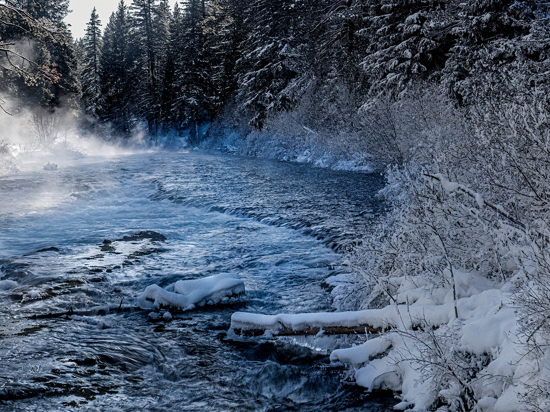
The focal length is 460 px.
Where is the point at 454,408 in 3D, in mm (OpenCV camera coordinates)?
(1476, 1690, 3971)

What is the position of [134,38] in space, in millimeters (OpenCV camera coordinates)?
(-18371, -21856, 58129)

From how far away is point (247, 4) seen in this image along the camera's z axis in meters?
42.7

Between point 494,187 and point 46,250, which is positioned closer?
point 494,187

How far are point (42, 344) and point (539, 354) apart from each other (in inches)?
197

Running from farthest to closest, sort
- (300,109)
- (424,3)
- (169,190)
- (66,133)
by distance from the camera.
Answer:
(66,133) → (300,109) → (424,3) → (169,190)

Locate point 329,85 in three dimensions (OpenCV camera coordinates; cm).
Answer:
(326, -732, 2840)

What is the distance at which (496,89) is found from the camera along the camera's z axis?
33.7ft

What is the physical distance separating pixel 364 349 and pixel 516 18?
60.3 ft

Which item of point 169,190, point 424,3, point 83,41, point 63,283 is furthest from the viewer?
point 83,41

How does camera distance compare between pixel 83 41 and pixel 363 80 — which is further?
pixel 83 41

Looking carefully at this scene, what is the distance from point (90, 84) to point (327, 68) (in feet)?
132

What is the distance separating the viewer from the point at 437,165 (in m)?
6.76

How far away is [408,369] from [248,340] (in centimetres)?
198

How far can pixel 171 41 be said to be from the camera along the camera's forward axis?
171ft

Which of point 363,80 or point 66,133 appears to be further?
point 66,133

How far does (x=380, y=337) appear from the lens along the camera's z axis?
478 centimetres

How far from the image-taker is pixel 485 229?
483 centimetres

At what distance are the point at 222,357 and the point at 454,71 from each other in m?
18.0

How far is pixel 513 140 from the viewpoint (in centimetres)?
572

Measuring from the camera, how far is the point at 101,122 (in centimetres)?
5723

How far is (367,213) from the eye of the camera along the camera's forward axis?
11.9 meters

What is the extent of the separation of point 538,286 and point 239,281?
422 cm
